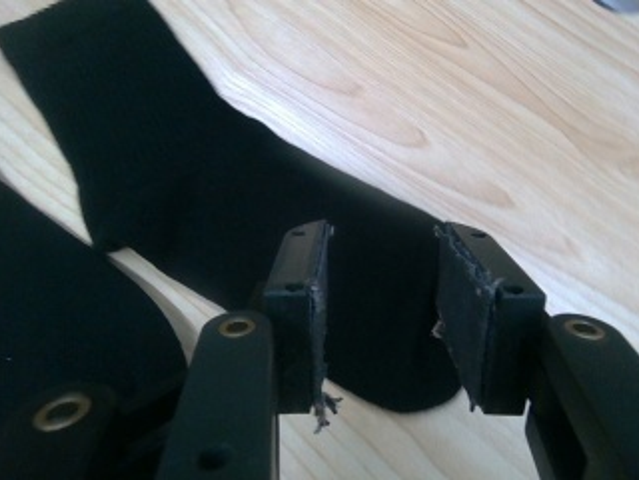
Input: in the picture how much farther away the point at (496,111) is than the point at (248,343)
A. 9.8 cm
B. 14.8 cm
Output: B
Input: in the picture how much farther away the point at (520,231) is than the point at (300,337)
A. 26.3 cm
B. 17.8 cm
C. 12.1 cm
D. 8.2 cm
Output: C
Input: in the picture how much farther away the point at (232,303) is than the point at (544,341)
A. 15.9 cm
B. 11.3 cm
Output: B
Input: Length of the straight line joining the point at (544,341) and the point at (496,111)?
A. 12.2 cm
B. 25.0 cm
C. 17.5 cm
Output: C
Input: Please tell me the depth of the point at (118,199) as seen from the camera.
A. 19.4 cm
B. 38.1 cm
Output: A
